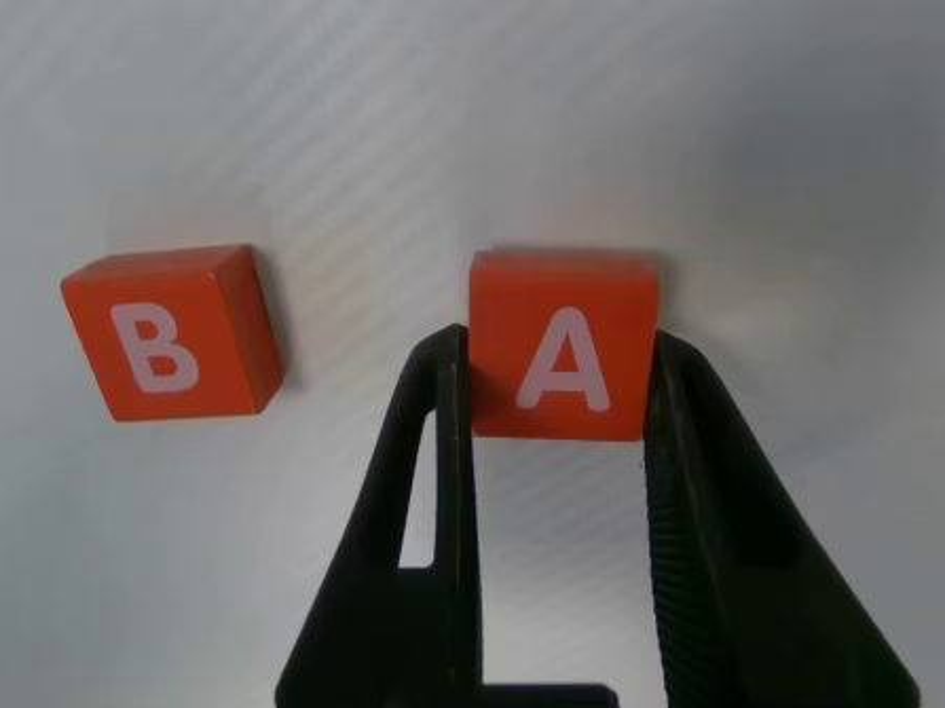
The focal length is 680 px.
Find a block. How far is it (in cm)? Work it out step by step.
Position in the image: (163, 305)
Edges: (83, 343), (269, 326)
Apparent size = sqrt((269 - 83)^2 + (343 - 326)^2) = 187 px
Physical size: about 3.3 cm
Depth = focal length * physical size / apparent size = 680 * 3.3 / 187 = 12.0 cm
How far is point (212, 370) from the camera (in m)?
0.125
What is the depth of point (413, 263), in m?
0.128
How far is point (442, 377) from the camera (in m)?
0.107
